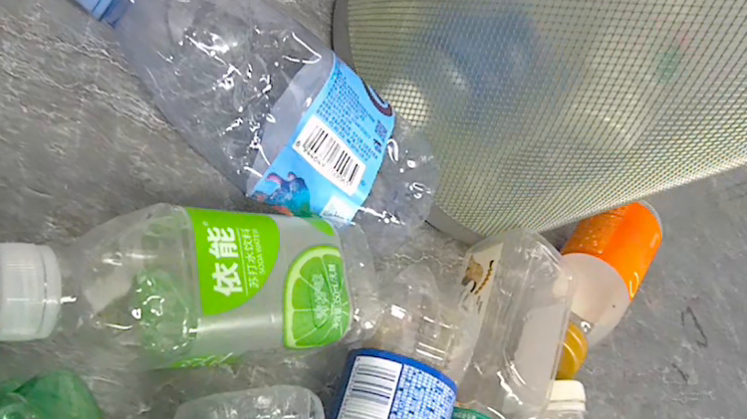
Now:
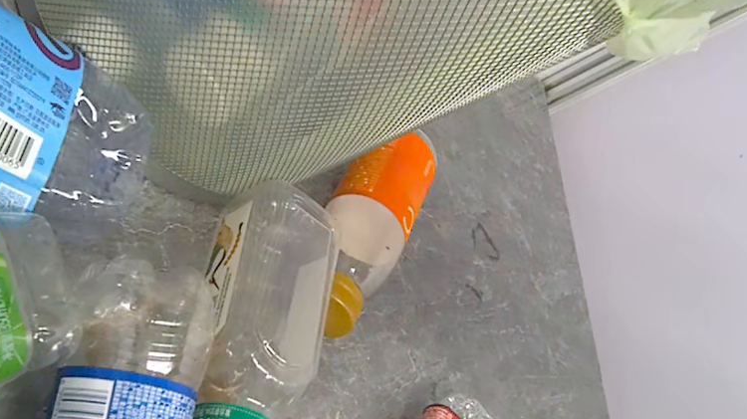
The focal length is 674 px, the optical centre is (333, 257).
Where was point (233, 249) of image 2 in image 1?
[484, 282]
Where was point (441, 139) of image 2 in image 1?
[662, 218]
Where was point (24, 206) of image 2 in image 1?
[346, 216]
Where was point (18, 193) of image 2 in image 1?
[343, 206]
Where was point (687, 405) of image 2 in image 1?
out of view
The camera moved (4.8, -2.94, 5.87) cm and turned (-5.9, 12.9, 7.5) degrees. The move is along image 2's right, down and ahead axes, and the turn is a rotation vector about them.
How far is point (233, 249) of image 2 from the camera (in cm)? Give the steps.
In image 1: (484, 282)
Lens distortion: small
Corrected for the turn = (484, 282) rotated by (5.9, -12.9, -7.5) degrees = (328, 203)
Shift in x = 328 − 233 = 95 px
Pixels from centre = 328 − 333 = -5 px
Depth = (focal length × move right − pixels from centre × move ahead) ÷ shift = (674 × 4.8 − (-5) × 5.87) ÷ 95 = (3235.2 − (-29.35)) ÷ 95 = 3264.55 ÷ 95 = 34.4 cm
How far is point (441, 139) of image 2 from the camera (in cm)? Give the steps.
In image 1: (662, 218)
Lens distortion: small, but non-square pixels can throw off triangulation
Estimated depth ≈ 64.3 cm
